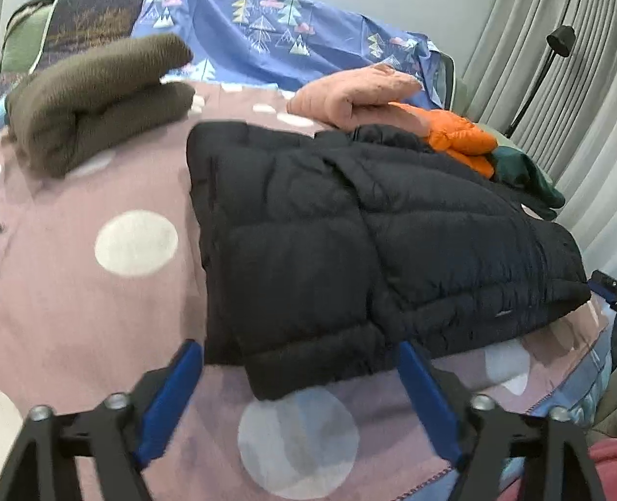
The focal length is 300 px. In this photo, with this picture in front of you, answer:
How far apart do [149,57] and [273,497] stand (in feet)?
1.45

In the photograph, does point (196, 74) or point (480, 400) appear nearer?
point (480, 400)

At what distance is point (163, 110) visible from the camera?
350 mm

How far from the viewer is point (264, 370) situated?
0.436 ft

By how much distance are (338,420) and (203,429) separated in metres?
0.07

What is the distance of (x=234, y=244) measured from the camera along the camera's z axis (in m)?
0.14

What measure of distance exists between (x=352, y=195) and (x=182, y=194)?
6.80 inches

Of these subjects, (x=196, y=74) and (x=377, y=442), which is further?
(x=196, y=74)

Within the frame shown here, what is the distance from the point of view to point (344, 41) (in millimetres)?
1047

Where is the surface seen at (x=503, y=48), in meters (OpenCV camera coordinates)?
(1.116, -1.161, 1.128)

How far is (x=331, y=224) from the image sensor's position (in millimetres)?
151

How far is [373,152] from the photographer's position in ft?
0.97

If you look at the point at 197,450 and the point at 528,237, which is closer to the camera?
the point at 197,450

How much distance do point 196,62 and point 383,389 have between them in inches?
46.48

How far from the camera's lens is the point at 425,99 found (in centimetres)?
122.5

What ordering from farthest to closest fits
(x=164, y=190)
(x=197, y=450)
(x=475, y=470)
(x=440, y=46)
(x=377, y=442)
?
(x=440, y=46)
(x=164, y=190)
(x=377, y=442)
(x=197, y=450)
(x=475, y=470)

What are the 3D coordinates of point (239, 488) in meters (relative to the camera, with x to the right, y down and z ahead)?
(-0.033, 0.117, 0.110)

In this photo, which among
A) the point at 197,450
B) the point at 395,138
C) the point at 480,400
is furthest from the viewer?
the point at 395,138

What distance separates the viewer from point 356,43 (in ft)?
3.49

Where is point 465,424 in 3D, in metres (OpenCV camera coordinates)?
(0.043, 0.046, 0.062)

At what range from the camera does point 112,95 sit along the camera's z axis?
0.892 feet

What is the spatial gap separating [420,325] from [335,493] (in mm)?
105

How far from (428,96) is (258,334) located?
147.5 centimetres
